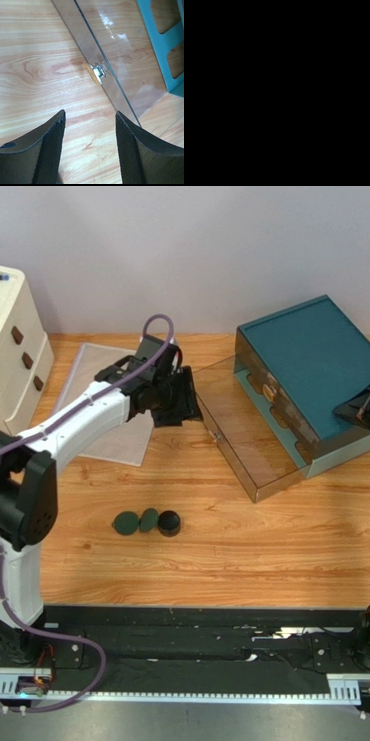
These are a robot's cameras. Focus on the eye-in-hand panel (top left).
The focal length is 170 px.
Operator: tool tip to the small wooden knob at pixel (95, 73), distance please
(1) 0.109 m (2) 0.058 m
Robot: (1) 0.109 m
